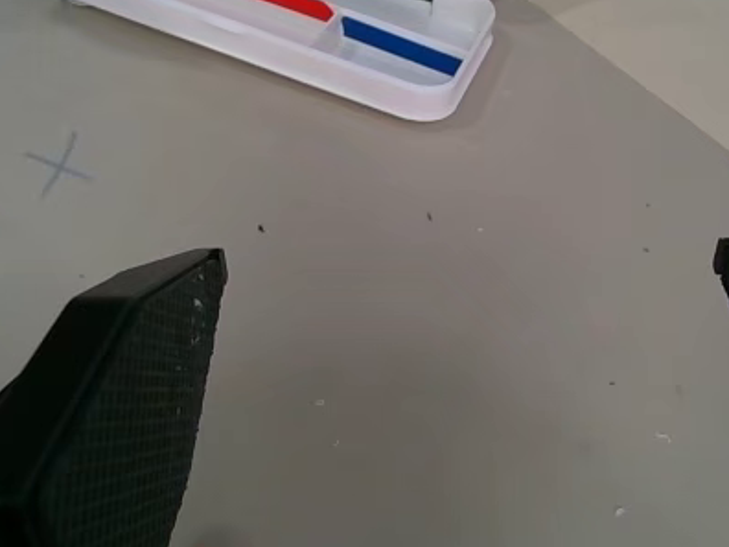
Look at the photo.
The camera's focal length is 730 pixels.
How far from the camera would you say point x=173, y=80 is?
Answer: Roughly 11.1 inches
Does point x=177, y=470 appear closer to the camera than point x=238, y=227 in this picture? True or false?
Answer: True
Report the depth value at point x=144, y=232.
Answer: Roughly 9.4 inches
Depth of the pencilled cross seen at x=63, y=161 from the viewer?
Answer: Roughly 10.2 inches
How far does point x=173, y=80 sit from the pencilled cross seen at x=63, y=161?
Answer: Roughly 2.1 inches
depth from camera for point x=30, y=32
Answer: Roughly 11.6 inches
camera to point x=661, y=131 distance pls
Answer: Roughly 11.5 inches
Calculate the distance from point x=177, y=470 to point x=30, y=32.
Answer: Roughly 10.5 inches
